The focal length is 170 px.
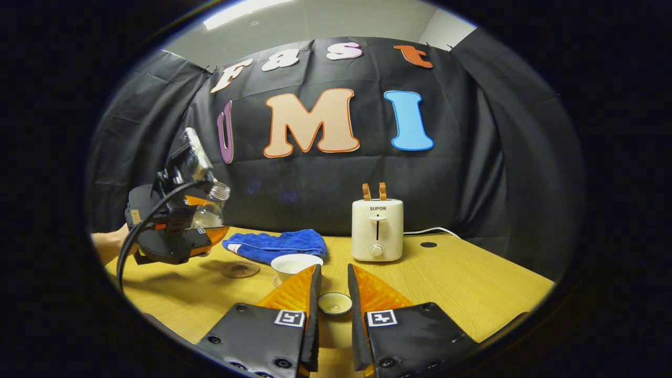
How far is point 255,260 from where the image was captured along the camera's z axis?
0.364 m

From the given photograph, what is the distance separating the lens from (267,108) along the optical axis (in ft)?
2.055

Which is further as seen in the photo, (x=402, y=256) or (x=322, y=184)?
(x=322, y=184)

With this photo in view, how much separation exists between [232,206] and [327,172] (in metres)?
0.511

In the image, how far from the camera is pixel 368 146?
58.4 centimetres

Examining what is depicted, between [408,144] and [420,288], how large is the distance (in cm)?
52.9

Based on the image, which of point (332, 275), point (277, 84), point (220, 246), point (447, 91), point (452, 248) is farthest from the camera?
point (277, 84)

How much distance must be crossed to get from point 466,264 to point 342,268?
0.306 metres

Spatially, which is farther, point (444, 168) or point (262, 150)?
point (262, 150)

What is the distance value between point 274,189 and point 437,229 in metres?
0.687

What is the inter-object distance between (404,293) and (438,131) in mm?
624

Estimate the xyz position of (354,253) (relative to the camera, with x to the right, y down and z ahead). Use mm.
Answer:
(47, 175, 399)

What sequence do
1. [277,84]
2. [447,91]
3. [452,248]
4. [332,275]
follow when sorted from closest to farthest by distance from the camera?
1. [332,275]
2. [452,248]
3. [447,91]
4. [277,84]

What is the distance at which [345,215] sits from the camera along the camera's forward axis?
634 millimetres

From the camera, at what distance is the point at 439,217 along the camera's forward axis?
0.552 meters

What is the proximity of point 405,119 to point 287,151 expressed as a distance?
0.482m

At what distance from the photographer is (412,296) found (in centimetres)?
20.9

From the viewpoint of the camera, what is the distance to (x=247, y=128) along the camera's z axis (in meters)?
0.643

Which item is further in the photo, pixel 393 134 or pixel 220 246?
pixel 393 134

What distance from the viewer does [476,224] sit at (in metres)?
0.495

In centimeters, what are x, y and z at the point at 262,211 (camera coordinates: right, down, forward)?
(-33.0, 9.3, 68.9)

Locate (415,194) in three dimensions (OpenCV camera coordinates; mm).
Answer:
(289, 4, 562)

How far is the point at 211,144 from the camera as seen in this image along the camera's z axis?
2.289ft
